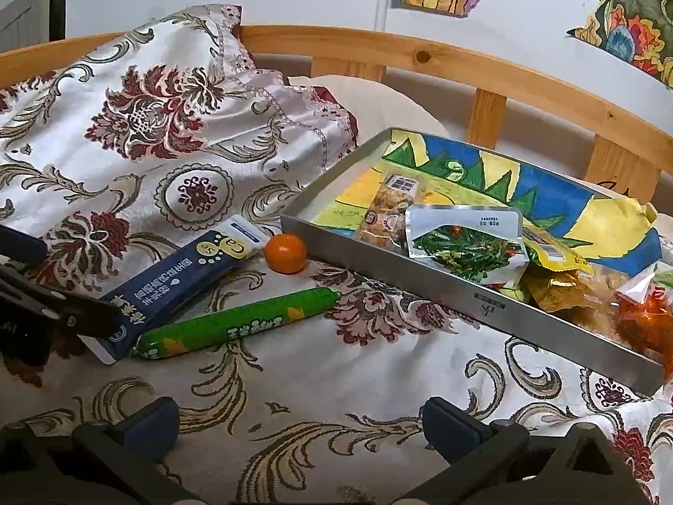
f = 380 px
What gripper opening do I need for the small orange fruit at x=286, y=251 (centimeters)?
Maybe 3.4 centimeters.
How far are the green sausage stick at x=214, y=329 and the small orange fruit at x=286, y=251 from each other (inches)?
roughly 3.7 inches
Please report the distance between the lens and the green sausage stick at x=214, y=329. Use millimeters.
Around 224 millimeters.
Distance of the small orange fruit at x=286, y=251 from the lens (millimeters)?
The camera is 286 millimeters from the small orange fruit at x=286, y=251.
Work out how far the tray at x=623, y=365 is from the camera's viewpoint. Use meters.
About 0.195 meters from the camera.
